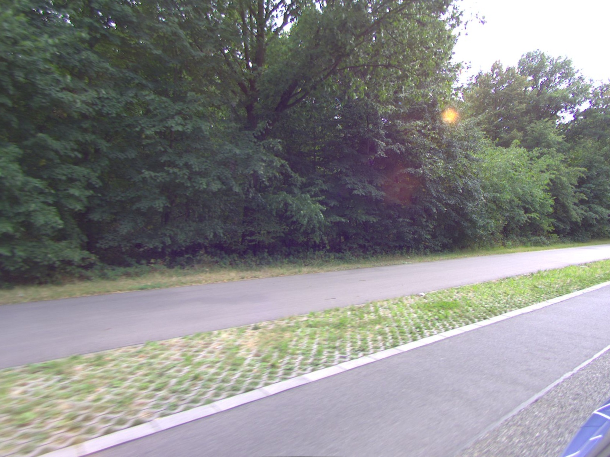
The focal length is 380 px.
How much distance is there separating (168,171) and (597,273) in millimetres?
13487

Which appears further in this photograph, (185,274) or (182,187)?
(182,187)

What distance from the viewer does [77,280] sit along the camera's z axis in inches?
350

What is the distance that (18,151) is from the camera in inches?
322

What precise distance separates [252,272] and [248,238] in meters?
2.55

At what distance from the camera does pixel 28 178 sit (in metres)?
7.66

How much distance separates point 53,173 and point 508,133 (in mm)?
34950

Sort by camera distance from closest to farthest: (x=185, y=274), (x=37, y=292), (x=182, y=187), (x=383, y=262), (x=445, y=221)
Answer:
(x=37, y=292), (x=185, y=274), (x=182, y=187), (x=383, y=262), (x=445, y=221)

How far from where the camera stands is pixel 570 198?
30.5 meters

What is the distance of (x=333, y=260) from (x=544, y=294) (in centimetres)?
702

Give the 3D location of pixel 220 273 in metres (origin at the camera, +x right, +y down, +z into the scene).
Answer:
(-2.30, 1.17, 10.31)

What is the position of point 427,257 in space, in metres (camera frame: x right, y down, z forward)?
(5.02, 1.14, 15.61)

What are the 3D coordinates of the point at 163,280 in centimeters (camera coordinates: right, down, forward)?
(-335, 118, 890)

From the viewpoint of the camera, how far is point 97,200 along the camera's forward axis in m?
11.7

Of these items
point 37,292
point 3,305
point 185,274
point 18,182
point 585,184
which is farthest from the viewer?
point 585,184

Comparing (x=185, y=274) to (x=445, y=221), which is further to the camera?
(x=445, y=221)

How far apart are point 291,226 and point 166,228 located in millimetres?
5668

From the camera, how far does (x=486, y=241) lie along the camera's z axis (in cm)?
2220

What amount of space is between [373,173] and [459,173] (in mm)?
5204

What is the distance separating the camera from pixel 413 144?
51.3 feet

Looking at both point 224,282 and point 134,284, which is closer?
point 134,284

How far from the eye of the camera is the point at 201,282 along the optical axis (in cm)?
889

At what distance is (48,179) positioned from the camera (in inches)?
310
